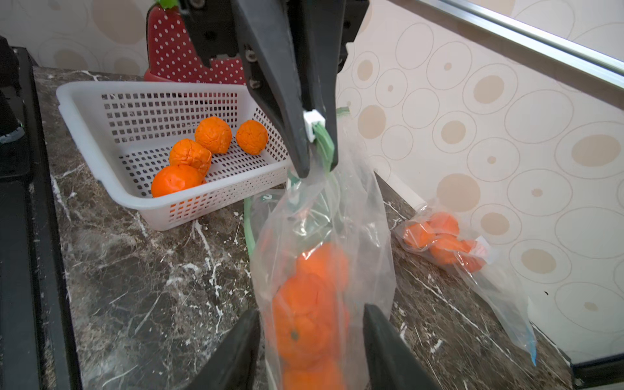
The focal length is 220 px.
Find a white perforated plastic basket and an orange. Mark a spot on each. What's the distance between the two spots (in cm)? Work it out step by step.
White perforated plastic basket: at (126, 119), depth ≈ 38.4 cm
Orange: at (252, 136), depth ≈ 49.0 cm
Difference across the image ≈ 19.4 cm
Depth difference = 49.0 - 38.4 = 10.6 cm
Distance = sqrt(difference across the image^2 + depth difference^2) = sqrt(19.4^2 + 10.6^2) = 22.1 cm
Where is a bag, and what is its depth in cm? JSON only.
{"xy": [432, 236], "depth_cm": 46.2}
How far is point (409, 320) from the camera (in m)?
0.389
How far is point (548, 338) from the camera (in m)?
0.524
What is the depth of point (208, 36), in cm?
11.6
